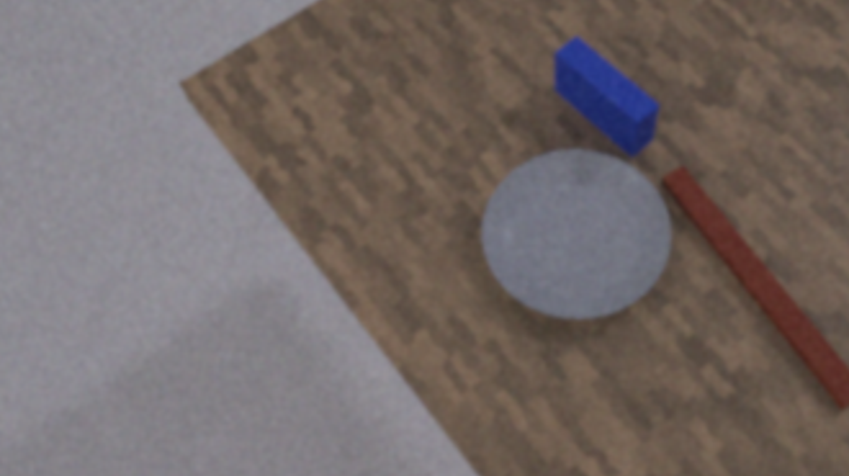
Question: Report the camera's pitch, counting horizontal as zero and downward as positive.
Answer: 63°.

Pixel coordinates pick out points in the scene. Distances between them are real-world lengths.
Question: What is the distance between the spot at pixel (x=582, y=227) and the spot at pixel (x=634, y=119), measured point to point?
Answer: 3.6 inches.

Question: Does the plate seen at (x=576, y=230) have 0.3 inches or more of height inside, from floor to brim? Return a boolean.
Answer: True

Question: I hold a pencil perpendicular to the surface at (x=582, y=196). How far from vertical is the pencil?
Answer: 1°.

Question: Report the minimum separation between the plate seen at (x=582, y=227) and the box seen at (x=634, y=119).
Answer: 0.6 inches.

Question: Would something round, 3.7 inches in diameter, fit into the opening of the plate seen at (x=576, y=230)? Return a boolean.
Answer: True

